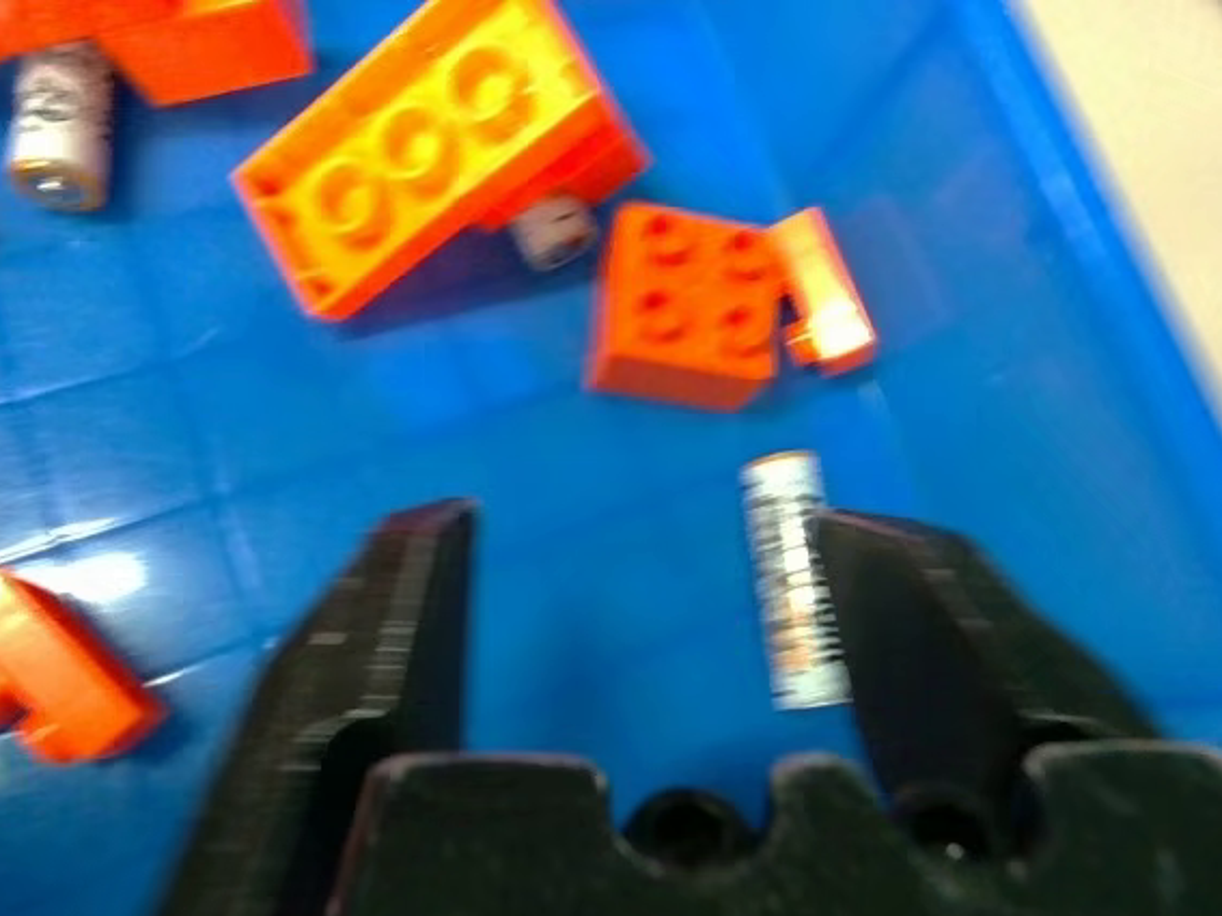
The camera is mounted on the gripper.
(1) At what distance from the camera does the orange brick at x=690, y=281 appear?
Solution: 16 cm
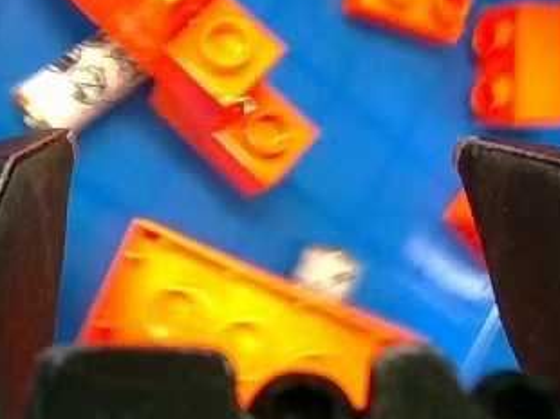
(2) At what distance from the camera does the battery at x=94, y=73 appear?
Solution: 15 cm
